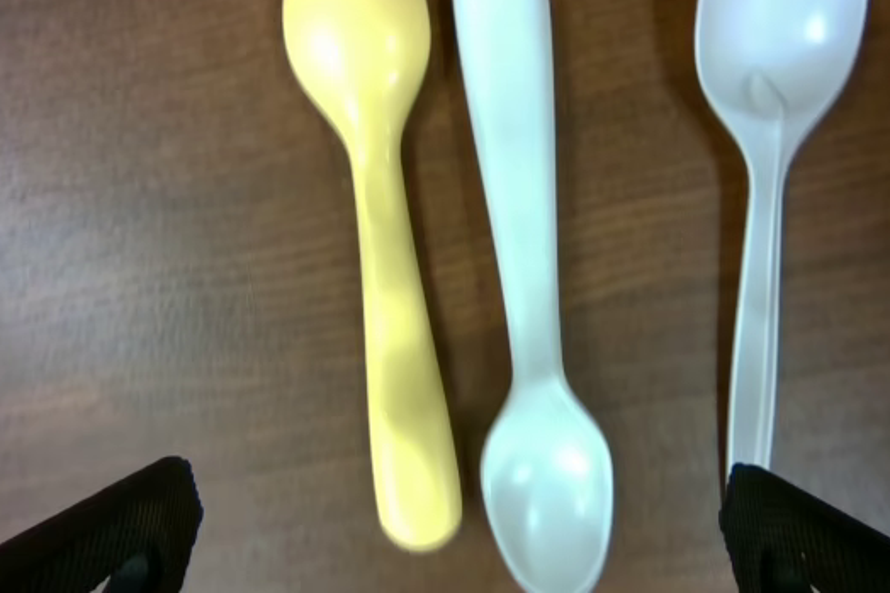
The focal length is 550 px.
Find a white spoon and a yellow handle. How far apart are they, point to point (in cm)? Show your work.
White spoon: pixel (778, 33), depth ≈ 12.1 cm
Yellow handle: pixel (416, 476), depth ≈ 13.9 cm
Offset across the image ≈ 13.2 cm
Depth offset = 13.9 - 12.1 = 1.8 cm
Total distance = sqrt(offset across the image^2 + depth offset^2) = sqrt(13.2^2 + 1.8^2) = 13.3 cm
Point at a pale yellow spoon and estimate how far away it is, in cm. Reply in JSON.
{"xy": [355, 22], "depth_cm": 12.2}
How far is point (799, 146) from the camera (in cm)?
13.6
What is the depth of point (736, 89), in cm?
12.6
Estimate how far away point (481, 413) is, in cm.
14.5
